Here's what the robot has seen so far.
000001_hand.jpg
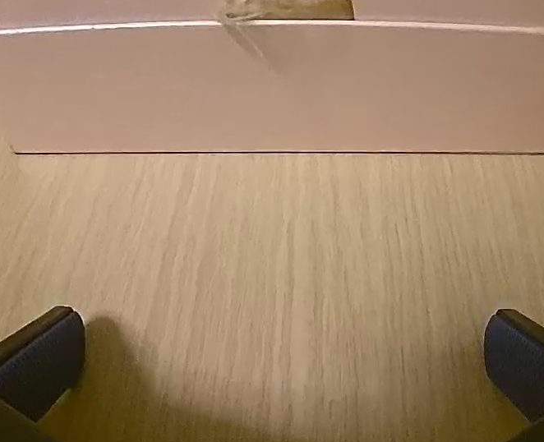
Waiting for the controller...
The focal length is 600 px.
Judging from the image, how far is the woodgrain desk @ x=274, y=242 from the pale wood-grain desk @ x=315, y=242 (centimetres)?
1.3
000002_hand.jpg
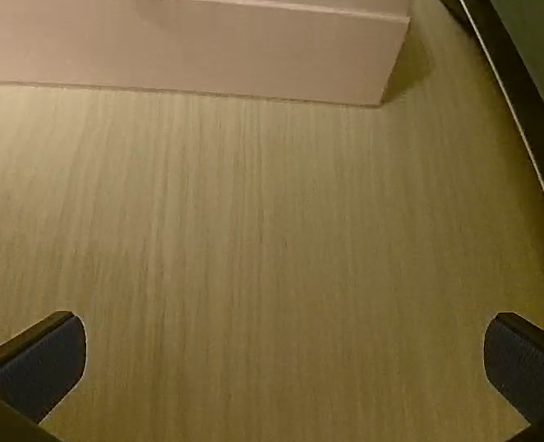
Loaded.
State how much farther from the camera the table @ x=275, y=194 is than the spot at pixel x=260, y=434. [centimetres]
6.2
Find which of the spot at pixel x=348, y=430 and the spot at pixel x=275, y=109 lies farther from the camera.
spot at pixel x=275, y=109
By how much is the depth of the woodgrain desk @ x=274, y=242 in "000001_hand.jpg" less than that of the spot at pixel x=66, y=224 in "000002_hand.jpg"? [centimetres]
2.9
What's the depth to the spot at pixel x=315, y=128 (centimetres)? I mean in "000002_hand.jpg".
27.2
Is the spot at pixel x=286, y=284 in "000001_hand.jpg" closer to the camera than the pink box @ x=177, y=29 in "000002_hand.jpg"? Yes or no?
yes
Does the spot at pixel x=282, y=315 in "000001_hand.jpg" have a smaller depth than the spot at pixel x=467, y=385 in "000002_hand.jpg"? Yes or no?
yes
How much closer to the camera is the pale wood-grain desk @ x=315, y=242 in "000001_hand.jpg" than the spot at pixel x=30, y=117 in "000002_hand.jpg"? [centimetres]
5.9
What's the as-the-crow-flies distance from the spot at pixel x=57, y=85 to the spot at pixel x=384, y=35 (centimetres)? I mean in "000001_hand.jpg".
10.7
